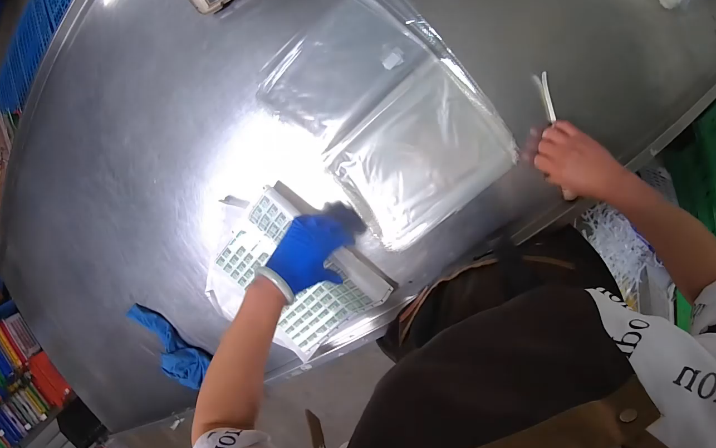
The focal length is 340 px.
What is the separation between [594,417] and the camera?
0.149 metres

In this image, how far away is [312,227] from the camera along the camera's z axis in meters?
0.457

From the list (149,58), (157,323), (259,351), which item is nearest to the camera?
(259,351)

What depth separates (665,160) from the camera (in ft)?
1.450

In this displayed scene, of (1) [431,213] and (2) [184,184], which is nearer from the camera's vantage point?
(1) [431,213]

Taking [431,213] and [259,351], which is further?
[431,213]

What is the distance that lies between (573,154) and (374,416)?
0.379m

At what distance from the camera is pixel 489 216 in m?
0.504

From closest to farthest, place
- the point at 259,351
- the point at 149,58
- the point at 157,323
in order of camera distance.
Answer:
1. the point at 259,351
2. the point at 149,58
3. the point at 157,323

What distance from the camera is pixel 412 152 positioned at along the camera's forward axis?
472mm

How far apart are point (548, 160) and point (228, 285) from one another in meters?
0.561

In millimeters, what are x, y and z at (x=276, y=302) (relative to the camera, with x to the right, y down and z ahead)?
(-99, 95, 405)

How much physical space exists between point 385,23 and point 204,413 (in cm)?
55.7

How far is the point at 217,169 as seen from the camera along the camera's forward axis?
540mm

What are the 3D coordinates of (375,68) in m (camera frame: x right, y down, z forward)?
(0.024, -0.217, 0.446)

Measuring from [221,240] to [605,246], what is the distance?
39.93 inches

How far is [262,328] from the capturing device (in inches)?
15.14

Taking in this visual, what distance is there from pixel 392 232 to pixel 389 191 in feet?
0.195

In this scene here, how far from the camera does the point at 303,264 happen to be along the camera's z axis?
438mm

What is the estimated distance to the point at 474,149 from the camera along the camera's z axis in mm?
456

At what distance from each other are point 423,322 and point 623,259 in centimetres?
80.9

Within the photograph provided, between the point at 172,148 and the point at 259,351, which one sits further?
the point at 172,148

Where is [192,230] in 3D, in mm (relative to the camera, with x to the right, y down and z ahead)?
(-301, 14, 576)
